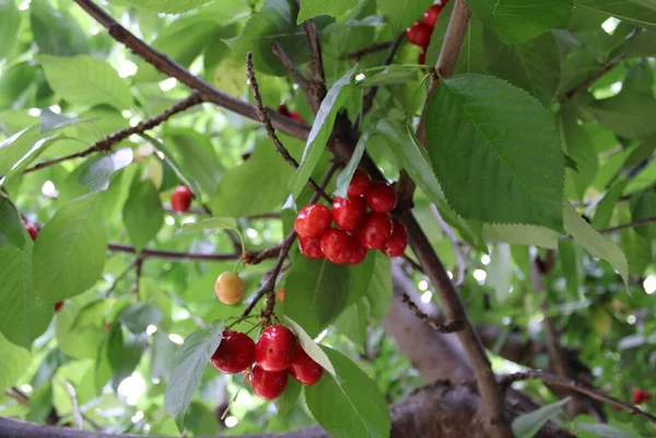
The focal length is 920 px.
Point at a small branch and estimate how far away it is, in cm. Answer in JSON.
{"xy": [124, 133], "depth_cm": 54.6}
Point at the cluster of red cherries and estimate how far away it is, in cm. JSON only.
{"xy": [266, 360], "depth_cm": 43.5}
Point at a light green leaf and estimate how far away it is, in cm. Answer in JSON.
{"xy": [495, 152], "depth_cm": 38.7}
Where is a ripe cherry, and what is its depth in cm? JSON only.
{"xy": [276, 348], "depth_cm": 43.2}
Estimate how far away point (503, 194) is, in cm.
38.1
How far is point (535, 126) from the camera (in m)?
0.38
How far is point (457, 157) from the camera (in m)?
0.39
